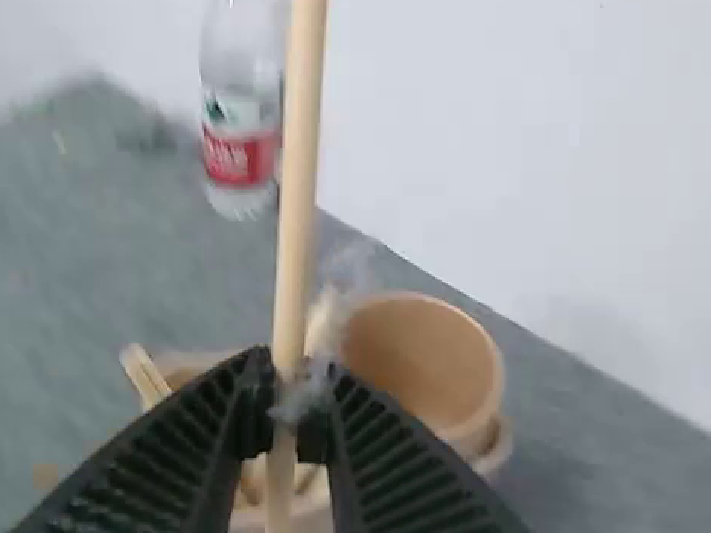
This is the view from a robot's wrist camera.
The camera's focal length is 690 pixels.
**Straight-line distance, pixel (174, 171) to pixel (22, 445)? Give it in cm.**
30.3 centimeters.

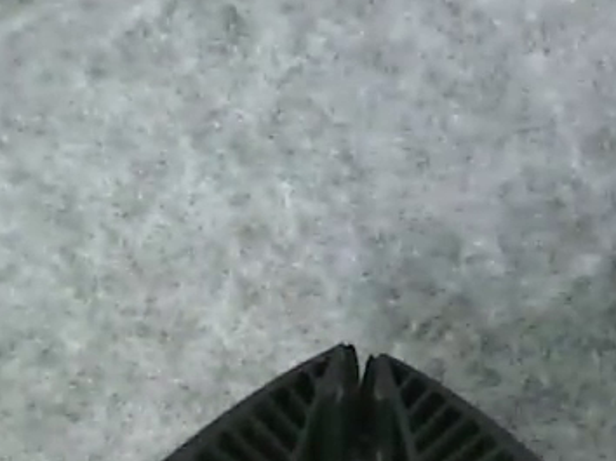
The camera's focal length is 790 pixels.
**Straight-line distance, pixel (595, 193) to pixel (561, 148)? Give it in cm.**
1.0 centimeters.

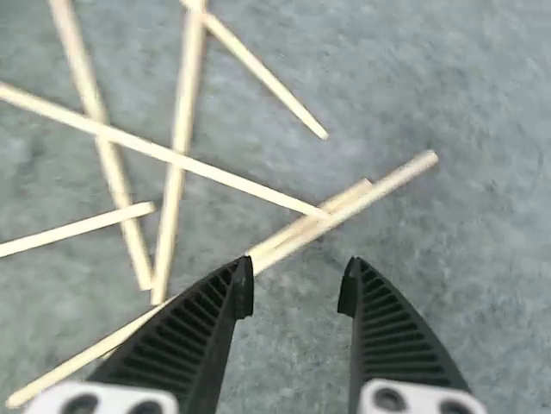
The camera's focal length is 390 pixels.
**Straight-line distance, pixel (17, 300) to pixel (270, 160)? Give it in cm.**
13.3 centimeters.

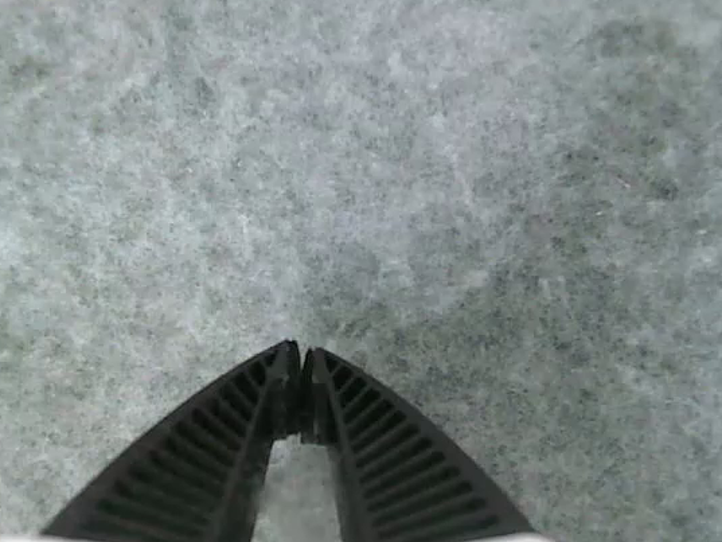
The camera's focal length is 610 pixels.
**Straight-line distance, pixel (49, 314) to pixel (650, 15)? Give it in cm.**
15.5 centimeters.

